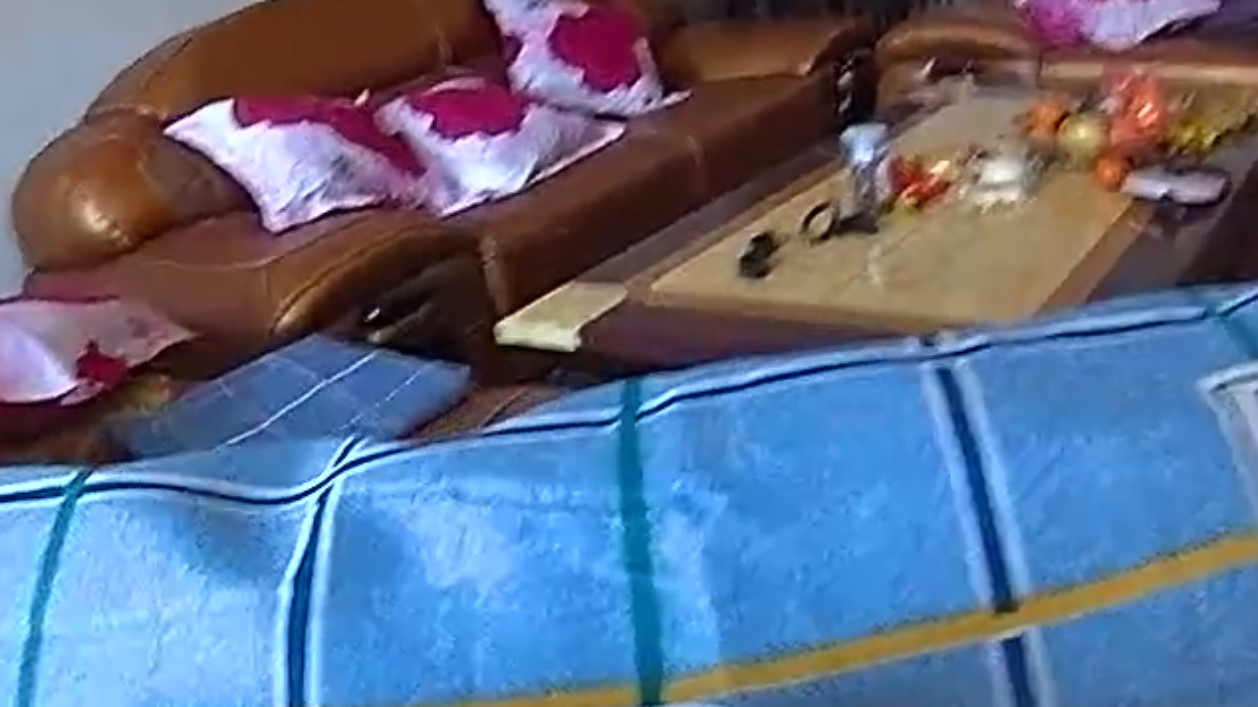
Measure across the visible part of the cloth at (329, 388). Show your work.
Actual size ≈ 37.4 cm
Edge pixels: (177, 400), (469, 378)
Apparent size = √((469 - 177)² + (400 - 378)²) = 293 px
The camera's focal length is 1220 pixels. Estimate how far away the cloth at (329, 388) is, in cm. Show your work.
Depth = focal length × actual size / apparent size = 1220 × 37.4 / 293 = 155.7 cm
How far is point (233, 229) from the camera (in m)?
2.217
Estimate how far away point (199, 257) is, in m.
2.123
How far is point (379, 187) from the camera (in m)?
2.243
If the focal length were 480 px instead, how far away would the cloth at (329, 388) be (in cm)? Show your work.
Depth = focal length × actual size / apparent size = 480 × 37.4 / 293 = 61.3 cm
